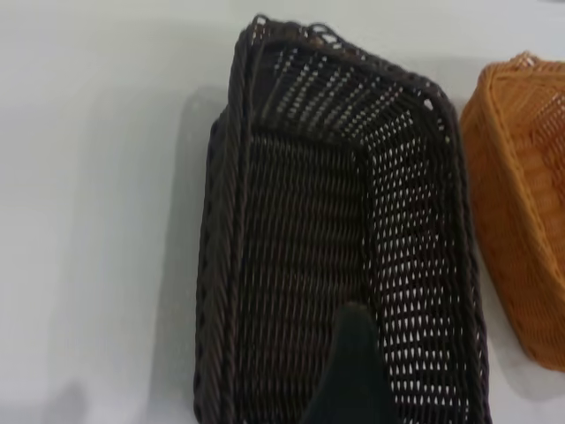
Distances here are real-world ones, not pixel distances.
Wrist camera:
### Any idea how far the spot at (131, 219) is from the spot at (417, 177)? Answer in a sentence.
A string stretched from the spot at (131, 219) to the spot at (417, 177) would measure 22.9 cm.

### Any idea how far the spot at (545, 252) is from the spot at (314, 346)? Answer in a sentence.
A string stretched from the spot at (545, 252) to the spot at (314, 346) would measure 19.9 cm.

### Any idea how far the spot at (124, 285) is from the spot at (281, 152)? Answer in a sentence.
A string stretched from the spot at (124, 285) to the spot at (281, 152) would measure 16.9 cm.

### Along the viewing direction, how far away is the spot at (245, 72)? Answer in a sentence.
Seen from the camera, the spot at (245, 72) lies at a depth of 36.4 cm.

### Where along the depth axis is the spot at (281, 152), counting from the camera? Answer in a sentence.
The camera sees the spot at (281, 152) at a depth of 46.0 cm.

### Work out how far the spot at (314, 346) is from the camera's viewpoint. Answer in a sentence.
In camera coordinates, the spot at (314, 346) has a depth of 40.9 cm.

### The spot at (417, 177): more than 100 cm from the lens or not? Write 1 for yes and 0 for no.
0

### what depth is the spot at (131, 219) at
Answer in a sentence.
Relative to the camera, the spot at (131, 219) sits at a depth of 40.6 cm.

